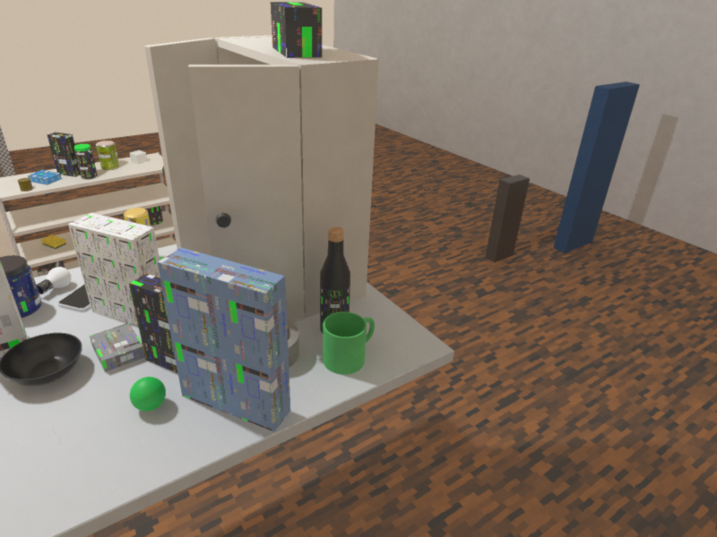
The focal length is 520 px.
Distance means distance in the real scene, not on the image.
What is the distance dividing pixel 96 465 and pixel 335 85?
724 millimetres

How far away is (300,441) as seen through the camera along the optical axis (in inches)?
77.57

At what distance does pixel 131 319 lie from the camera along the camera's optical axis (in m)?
1.068

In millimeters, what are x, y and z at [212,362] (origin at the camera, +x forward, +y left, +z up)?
(823, 232, -149)

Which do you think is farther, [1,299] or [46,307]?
[46,307]

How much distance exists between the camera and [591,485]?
1.850 metres

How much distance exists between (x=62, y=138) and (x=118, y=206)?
1.143 ft

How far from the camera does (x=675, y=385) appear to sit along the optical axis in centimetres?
232.0

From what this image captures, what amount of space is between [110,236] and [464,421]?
1582 mm

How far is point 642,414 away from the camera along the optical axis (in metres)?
2.157

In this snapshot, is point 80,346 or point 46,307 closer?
point 80,346

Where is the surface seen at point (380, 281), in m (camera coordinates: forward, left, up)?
(2.987, -0.127, -0.075)

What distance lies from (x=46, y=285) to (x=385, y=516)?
124.9 cm

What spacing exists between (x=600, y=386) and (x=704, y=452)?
17.40 inches

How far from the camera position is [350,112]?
95.2 cm

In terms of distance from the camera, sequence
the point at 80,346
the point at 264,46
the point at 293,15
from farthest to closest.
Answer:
the point at 264,46 → the point at 80,346 → the point at 293,15

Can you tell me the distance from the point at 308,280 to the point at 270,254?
108 millimetres

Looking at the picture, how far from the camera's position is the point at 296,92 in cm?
86.7

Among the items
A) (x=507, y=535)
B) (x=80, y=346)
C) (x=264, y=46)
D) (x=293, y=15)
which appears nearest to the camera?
(x=293, y=15)

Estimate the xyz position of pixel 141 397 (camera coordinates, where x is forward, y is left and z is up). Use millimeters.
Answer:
(839, 353, -210)

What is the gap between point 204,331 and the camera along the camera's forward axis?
79.6cm

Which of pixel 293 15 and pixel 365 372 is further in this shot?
pixel 365 372

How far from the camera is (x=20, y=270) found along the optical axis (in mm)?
1041
